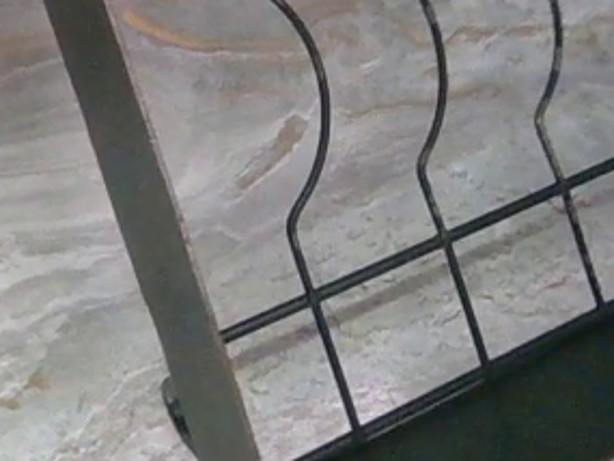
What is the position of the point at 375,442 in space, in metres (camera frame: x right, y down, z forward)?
(0.016, 0.049, 0.206)

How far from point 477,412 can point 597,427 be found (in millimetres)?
32

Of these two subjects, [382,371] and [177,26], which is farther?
[382,371]

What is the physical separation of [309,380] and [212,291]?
3.4 centimetres

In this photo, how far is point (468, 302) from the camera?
0.24 m

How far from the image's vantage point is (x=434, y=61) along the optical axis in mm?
229

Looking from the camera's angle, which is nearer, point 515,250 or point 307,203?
point 307,203

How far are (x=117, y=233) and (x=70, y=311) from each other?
0.02 meters

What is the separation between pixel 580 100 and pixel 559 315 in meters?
0.06

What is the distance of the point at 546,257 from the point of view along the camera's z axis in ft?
0.80

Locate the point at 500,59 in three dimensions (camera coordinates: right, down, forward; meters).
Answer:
(0.053, -0.048, 0.237)

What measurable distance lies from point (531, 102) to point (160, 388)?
128 millimetres

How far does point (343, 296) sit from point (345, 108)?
4.8cm

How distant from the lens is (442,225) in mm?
232

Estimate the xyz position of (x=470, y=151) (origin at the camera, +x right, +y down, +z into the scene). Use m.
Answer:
(0.044, -0.022, 0.234)

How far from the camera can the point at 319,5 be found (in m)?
0.21

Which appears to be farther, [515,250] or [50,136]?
[515,250]

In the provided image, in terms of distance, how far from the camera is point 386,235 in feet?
0.74

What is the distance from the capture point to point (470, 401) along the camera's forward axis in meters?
0.21

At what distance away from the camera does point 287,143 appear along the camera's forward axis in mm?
213

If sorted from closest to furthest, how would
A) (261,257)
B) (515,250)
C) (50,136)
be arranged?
1. (50,136)
2. (261,257)
3. (515,250)

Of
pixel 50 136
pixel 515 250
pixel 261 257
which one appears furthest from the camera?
pixel 515 250

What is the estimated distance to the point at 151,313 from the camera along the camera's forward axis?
0.20 m
